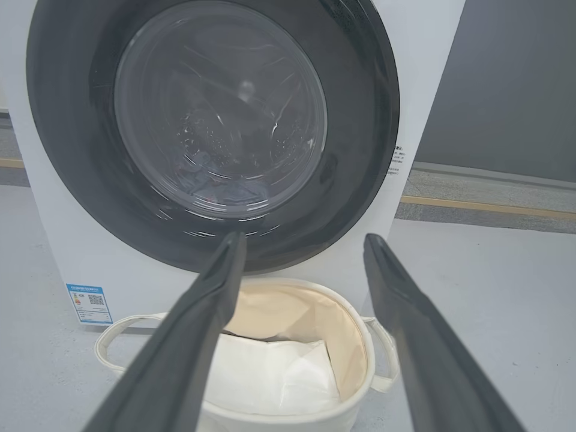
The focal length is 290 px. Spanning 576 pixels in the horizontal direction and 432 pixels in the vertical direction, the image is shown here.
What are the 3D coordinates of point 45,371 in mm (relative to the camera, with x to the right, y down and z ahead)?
(-503, 322, 613)

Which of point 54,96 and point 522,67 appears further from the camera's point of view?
point 522,67

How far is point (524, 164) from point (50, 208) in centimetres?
220.1

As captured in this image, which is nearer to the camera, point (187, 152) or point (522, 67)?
point (187, 152)

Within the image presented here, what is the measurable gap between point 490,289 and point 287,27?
3.486 feet

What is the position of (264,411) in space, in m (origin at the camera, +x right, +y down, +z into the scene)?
(-0.043, 0.346, 0.502)

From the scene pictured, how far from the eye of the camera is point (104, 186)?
485 mm

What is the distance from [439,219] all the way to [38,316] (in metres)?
1.50

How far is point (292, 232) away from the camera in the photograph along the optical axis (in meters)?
0.52

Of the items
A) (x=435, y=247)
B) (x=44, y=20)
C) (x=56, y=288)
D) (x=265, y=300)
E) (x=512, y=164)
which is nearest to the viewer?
(x=44, y=20)

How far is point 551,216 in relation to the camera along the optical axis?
136.4cm

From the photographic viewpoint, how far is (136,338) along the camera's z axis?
0.69m

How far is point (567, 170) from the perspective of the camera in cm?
165.5

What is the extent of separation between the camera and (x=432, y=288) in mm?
958

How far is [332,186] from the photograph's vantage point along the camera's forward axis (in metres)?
0.49

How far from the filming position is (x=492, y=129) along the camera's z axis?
157.3 cm

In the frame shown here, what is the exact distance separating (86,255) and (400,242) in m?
1.05

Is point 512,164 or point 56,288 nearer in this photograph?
point 56,288

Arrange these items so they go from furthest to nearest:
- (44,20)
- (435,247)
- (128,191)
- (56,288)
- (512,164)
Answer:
(512,164), (435,247), (56,288), (128,191), (44,20)

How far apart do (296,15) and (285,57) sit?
5.8cm

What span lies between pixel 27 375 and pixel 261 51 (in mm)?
767

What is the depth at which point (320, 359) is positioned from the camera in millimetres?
584

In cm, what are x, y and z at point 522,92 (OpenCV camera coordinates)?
(124.5, -66.3, 144.8)
